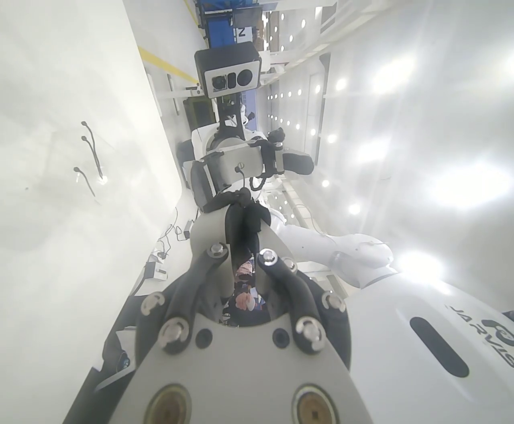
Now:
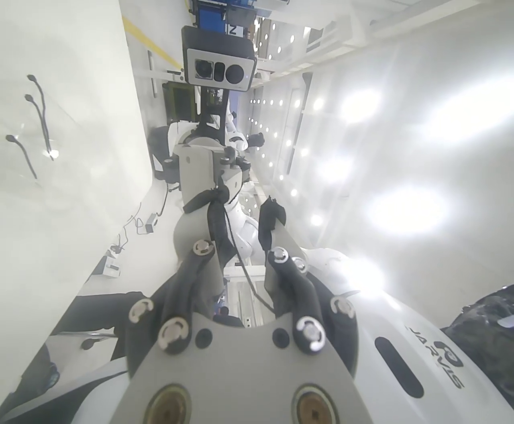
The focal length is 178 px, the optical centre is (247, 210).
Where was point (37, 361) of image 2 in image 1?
[111, 347]
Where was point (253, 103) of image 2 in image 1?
[271, 99]
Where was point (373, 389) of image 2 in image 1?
[409, 368]
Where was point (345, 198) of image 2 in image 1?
[386, 180]
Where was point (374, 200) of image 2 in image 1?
[423, 179]
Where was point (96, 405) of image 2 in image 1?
hidden
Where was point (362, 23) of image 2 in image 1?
out of view
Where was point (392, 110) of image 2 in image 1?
[432, 72]
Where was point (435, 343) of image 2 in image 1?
[483, 321]
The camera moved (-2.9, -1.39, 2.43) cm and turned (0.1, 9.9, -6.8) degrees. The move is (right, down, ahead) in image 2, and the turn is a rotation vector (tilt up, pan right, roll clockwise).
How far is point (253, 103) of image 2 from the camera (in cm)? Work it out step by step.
Match in image 1: (271, 99)
Lens distortion: small
With the camera's turn undone = (271, 99) rotated by (-0.1, -9.9, 6.8) degrees = (253, 103)
Disparity in x = 253 - 253 = 0 px, too small to triangulate
Estimated depth ≈ 621.2 cm
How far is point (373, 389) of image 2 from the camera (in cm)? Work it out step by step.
Match in image 1: (409, 368)
Lens distortion: small
With the camera's turn undone = (409, 368) rotated by (-0.1, -9.9, 6.8) degrees = (344, 364)
Disparity in x = 344 - 373 = -29 px
Pixels from centre = 344 - 247 = 97 px
Depth = (focal length · move right - pixels from centre · move ahead) / disparity = (178 · (-2.9) - 97 · 2.43) / (-29) = (-516.2 - 235.71) / (-29) = -751.91 / (-29) = 25.9 cm
